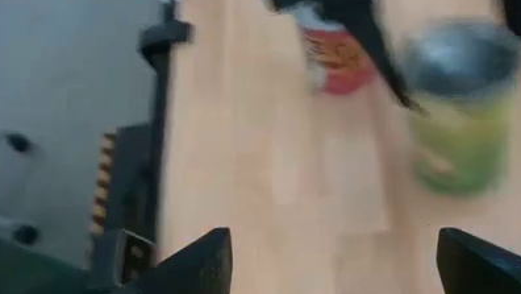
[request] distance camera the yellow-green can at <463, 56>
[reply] 9.6 in
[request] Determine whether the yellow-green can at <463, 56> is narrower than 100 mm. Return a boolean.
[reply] True
